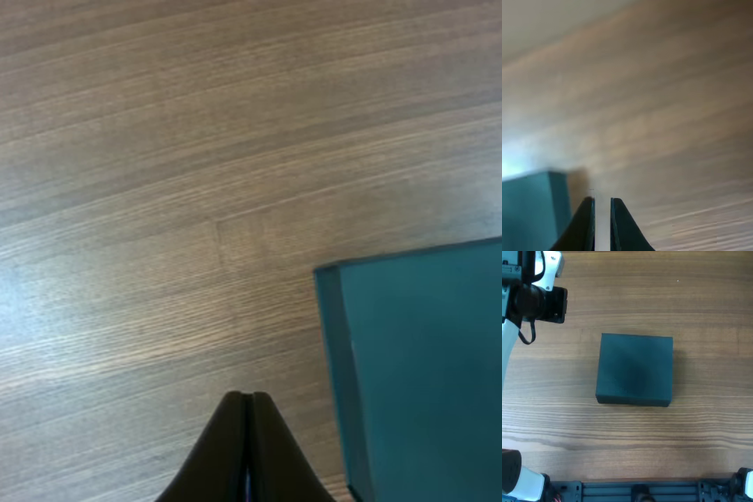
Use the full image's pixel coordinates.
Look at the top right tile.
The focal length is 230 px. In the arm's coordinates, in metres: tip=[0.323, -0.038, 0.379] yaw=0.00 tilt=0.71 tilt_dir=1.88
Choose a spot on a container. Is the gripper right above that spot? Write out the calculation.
Container: pixel (518, 208)
Where the gripper would land: (652, 187)
Gap right in the image ≈ -0.256 m
Gap up in the image ≈ -0.042 m
Image right, in the arm's axes = (cos(yaw), sin(yaw)) = (cos(0.00), sin(0.00)) = (1.000, 0.000)
Image up, in the arm's axes = (-sin(yaw), cos(yaw)) = (0.000, 1.000)
Move = gap right × image right + gap up × image up = -0.256 × (1.000, 0.000) + (-0.042) × (0.000, 1.000) = (-0.256, -0.042) m
Target = tip + move = (0.323, -0.038) + (-0.256, -0.042) = (0.067, -0.080) m
Length of the move = √((-0.256)² + (-0.042)²) = 0.259 m
Lined up (within 0.02 m)? 0.259 ≥ 0.02, so no
